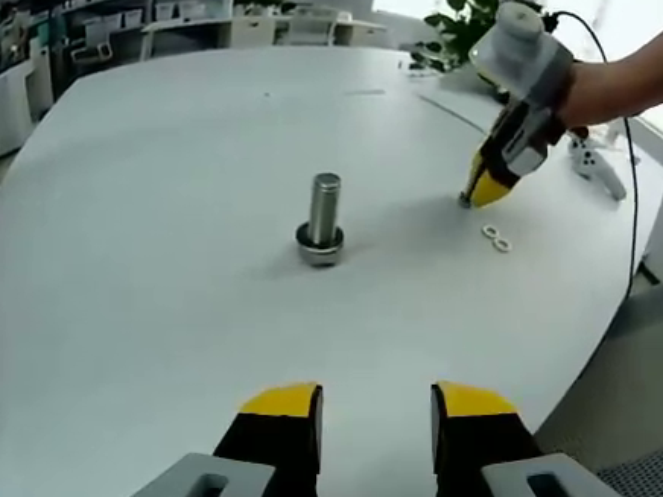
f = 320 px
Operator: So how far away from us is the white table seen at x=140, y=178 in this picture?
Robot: Approx. 30.8 cm
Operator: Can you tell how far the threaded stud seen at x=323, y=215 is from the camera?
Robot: Approx. 22.0 cm
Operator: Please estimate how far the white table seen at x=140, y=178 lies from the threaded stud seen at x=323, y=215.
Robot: Approx. 23.2 cm
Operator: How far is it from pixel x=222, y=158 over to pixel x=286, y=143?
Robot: Approx. 8.5 cm
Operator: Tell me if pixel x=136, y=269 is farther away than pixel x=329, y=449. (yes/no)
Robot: Yes
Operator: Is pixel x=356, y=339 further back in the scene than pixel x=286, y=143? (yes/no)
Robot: No
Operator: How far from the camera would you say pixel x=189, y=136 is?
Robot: Approx. 38.6 cm
